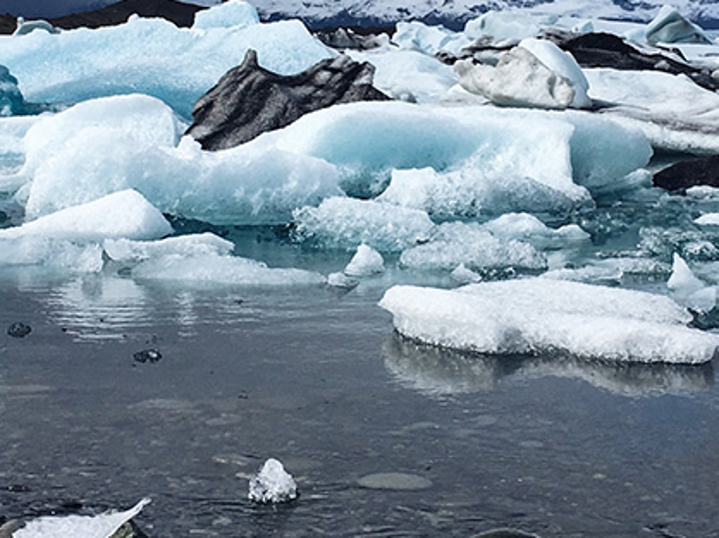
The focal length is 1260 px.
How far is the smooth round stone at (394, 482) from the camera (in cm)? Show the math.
Opposite edges: (357, 481), (431, 481)
Actual size ≈ 18.9 cm
Size in pixels = 431 − 357 = 74 px
Distance = focal length × actual size ÷ size in pixels = 1260 × 18.9 ÷ 74 = 321.8 cm
